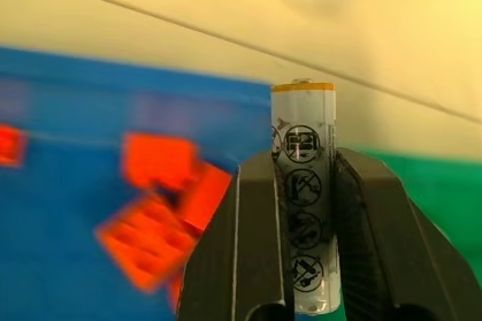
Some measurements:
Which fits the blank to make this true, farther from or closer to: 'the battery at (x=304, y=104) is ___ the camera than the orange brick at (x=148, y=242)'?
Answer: Closer to.
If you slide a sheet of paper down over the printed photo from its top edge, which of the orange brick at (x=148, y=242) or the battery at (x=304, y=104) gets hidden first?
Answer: The battery.
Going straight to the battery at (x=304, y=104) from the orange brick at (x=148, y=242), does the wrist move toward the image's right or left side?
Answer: Right.
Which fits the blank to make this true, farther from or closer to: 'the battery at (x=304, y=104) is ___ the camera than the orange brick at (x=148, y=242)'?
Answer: Closer to.
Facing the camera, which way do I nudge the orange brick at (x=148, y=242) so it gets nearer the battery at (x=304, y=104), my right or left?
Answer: Left.
